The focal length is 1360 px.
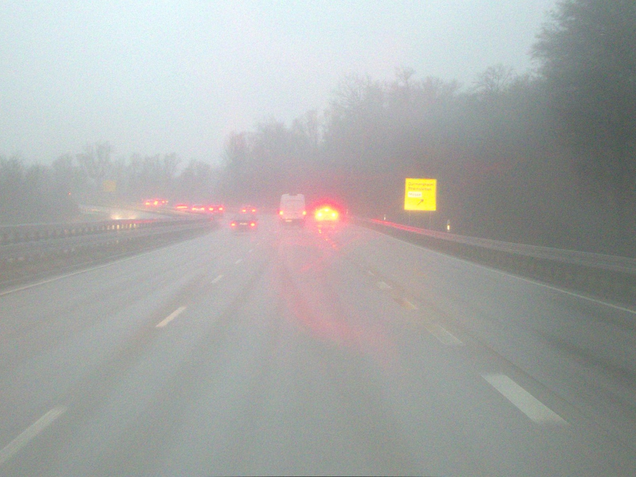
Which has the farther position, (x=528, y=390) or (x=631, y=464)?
(x=528, y=390)

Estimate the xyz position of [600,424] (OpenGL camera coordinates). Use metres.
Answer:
(2.12, -1.39, -10.21)

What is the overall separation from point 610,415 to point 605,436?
0.79 metres

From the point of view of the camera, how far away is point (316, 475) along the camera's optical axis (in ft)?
27.2

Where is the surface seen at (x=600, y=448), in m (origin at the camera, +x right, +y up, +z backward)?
(1.87, -1.38, -9.03)

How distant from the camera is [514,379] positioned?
41.9 feet

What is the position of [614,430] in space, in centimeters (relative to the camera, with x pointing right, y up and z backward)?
(215, -139, -989)

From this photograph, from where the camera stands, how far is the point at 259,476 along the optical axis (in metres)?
8.04

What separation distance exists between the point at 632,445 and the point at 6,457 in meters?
4.16

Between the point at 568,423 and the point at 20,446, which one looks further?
the point at 568,423

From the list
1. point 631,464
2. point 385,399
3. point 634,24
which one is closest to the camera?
point 631,464

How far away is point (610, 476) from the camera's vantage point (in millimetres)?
8130

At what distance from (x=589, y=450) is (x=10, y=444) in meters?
3.84

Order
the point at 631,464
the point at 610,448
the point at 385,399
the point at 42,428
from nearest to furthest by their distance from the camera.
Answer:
1. the point at 631,464
2. the point at 610,448
3. the point at 42,428
4. the point at 385,399

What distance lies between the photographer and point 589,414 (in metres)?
10.6

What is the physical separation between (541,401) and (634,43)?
93.4 feet

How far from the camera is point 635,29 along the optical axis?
37626 millimetres

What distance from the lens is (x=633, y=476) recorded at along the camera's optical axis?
329 inches

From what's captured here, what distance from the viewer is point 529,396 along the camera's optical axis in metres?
11.8

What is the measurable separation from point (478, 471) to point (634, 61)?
30.8 m

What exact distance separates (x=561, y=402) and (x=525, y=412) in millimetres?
803

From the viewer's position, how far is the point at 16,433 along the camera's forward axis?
31.5 ft

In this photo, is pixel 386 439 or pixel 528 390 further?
pixel 528 390
